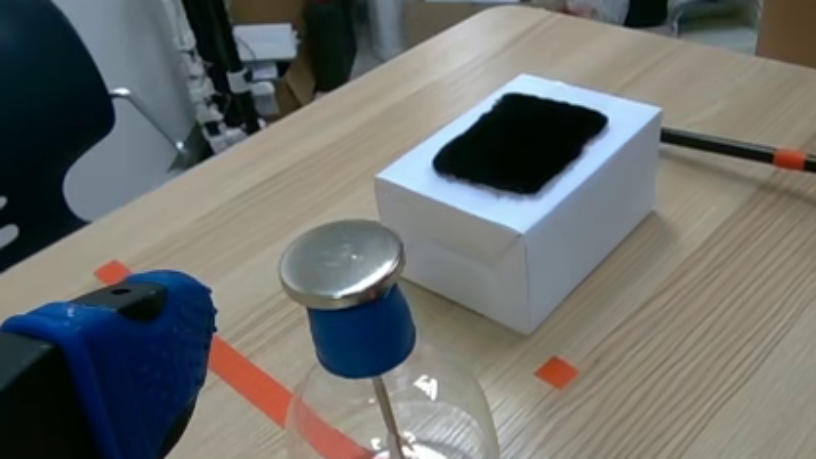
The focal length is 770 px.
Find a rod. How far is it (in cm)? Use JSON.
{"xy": [785, 159], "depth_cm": 52.1}
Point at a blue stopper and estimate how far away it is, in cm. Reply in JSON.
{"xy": [366, 340], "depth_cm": 28.5}
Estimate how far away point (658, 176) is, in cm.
56.7
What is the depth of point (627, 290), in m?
0.479
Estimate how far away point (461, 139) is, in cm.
46.4
